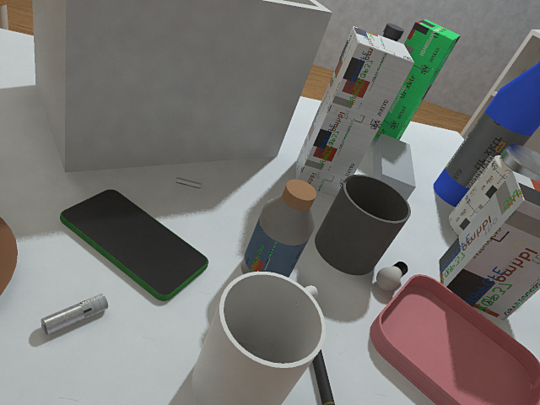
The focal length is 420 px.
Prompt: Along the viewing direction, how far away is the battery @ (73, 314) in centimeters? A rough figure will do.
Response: Roughly 34 cm.

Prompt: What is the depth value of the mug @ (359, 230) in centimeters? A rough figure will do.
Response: Roughly 46 cm.

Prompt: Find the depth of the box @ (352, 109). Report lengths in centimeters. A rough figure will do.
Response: Roughly 53 cm.

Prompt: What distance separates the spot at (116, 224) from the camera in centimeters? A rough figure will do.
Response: Roughly 43 cm.

